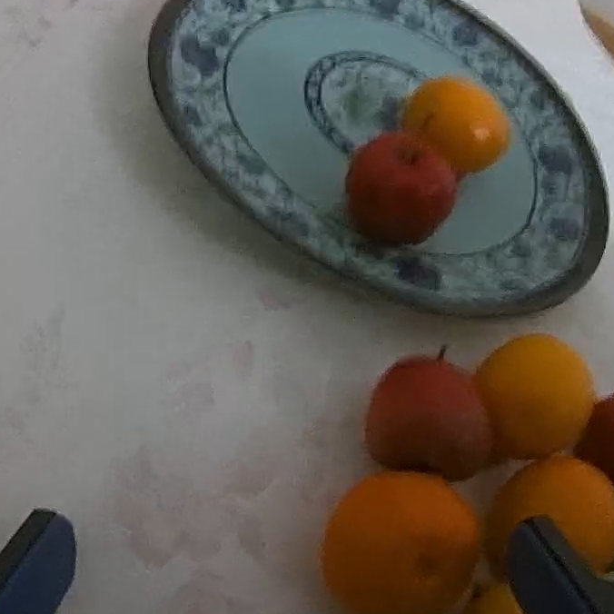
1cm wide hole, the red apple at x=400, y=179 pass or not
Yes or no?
No.
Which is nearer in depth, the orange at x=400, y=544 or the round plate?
That would be the orange.
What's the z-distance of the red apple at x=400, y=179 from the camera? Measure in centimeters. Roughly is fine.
Around 14cm.
